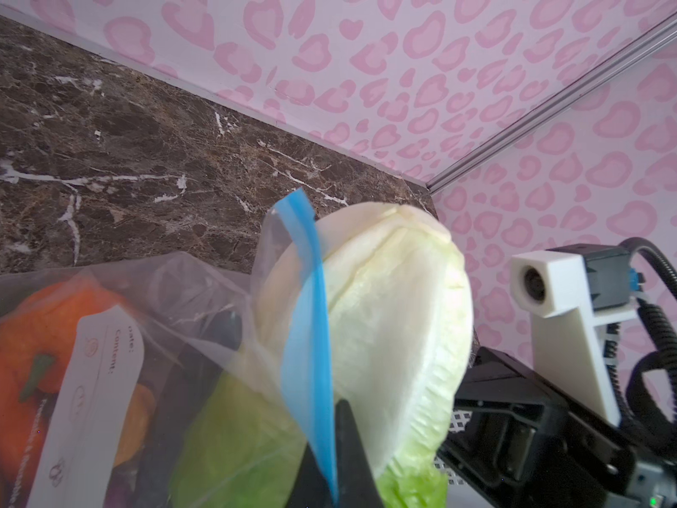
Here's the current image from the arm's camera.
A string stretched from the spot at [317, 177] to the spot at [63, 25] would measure 0.386 m.
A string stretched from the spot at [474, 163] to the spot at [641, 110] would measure 0.321 m.
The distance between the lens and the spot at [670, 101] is 0.563 m.
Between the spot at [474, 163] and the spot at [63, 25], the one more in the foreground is the spot at [63, 25].
